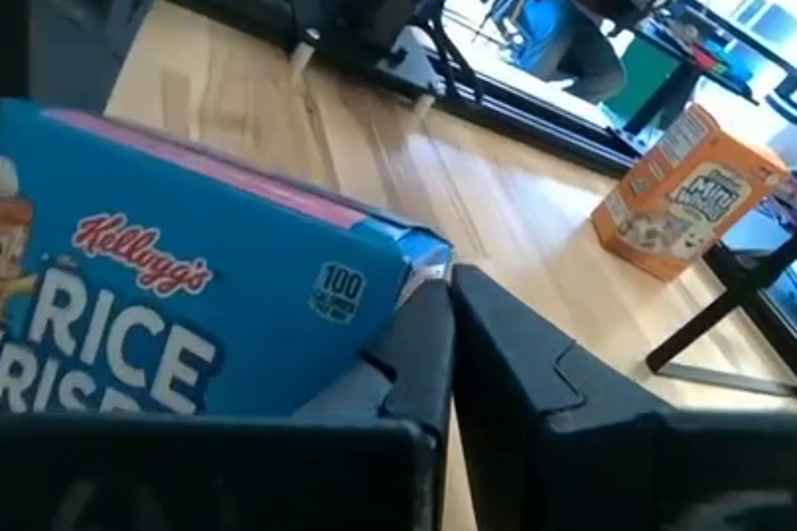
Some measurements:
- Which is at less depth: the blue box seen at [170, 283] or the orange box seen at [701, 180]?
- the blue box
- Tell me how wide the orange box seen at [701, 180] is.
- approx. 80 mm
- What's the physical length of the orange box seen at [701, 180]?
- approx. 120 mm
